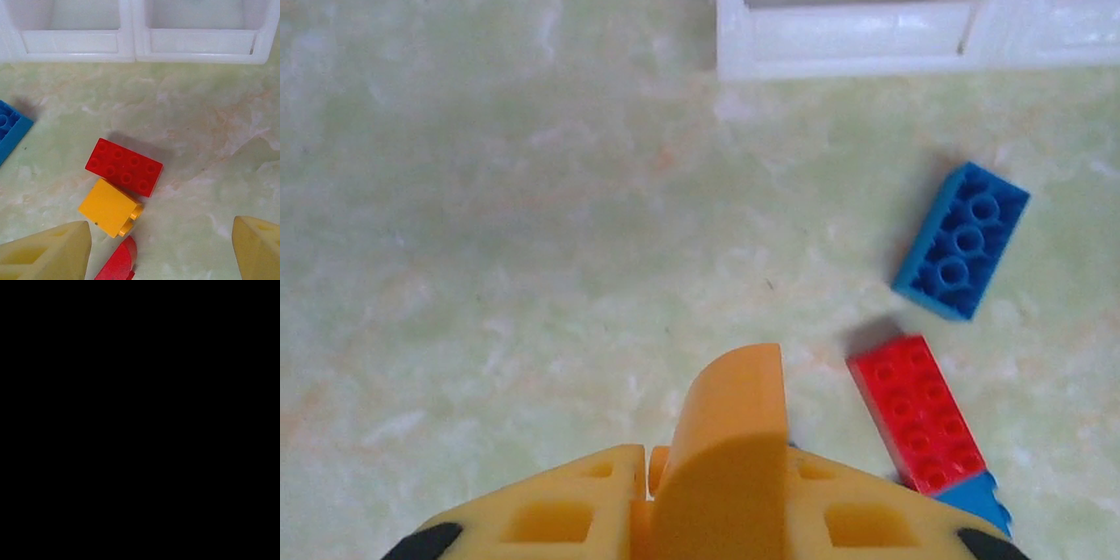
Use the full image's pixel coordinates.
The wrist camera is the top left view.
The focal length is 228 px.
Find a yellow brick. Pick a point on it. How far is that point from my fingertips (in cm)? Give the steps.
Where the fingertips would meet: at (161, 229), depth ≈ 9.3 cm
Yellow brick: at (109, 207), depth ≈ 18.2 cm
Forward = object depth - fingertip depth = 18.2 - 9.3 = 8.9 cm
Right of the fingertips ≈ -3.9 cm
Down from the fingertips ≈ 1.7 cm
Straight-line distance = √(forward² + right² + down²) = √(8.9² + (-3.9)² + 1.7²) = 9.9 cm
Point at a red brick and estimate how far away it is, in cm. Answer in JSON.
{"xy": [123, 166], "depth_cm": 20.0}
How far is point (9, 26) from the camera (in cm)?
20.4
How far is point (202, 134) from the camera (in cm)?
22.2
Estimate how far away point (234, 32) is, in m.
0.195
